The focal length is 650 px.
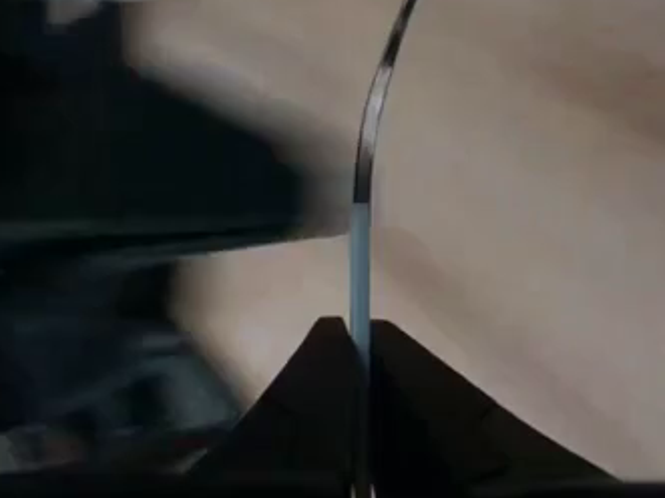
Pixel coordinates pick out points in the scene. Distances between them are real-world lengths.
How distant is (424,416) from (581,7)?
0.192m

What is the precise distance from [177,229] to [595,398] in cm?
22.7

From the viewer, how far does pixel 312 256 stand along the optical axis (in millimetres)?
415

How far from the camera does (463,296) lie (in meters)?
0.314

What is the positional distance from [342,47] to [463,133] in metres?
0.085

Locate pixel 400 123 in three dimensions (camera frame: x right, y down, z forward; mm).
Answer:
(32, -59, 309)

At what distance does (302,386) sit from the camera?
7.7cm

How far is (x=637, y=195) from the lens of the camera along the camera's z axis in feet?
0.738

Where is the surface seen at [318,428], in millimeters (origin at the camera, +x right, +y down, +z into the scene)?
(-2, 18, 67)

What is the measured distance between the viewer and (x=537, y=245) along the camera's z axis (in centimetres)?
26.7

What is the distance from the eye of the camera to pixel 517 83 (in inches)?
9.80

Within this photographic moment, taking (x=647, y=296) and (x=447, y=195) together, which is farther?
(x=447, y=195)

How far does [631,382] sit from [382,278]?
0.144 m

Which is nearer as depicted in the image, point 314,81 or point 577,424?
point 577,424

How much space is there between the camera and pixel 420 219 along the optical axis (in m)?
0.320

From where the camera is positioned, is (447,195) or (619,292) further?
(447,195)

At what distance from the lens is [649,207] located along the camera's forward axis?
0.732 ft

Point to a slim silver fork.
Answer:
[368,135]
